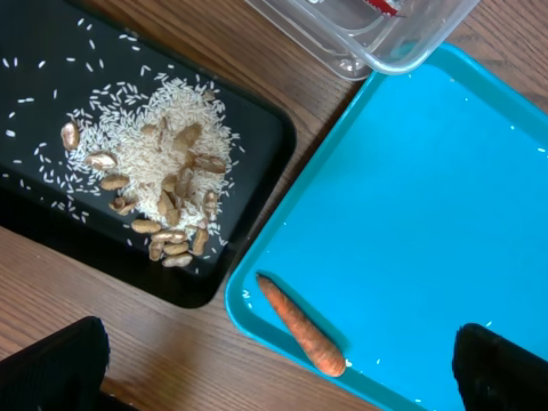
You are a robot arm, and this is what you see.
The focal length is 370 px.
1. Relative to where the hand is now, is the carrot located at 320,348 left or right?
right
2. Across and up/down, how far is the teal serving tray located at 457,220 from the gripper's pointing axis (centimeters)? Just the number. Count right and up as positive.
[+15.6, -8.3]
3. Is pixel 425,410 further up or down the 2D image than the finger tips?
down
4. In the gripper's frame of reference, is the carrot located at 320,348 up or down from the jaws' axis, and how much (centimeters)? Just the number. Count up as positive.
-19.9
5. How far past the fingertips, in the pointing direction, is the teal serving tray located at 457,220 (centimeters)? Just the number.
21.9
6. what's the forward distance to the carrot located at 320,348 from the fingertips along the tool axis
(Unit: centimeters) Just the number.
18.2
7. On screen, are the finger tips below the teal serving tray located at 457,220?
yes
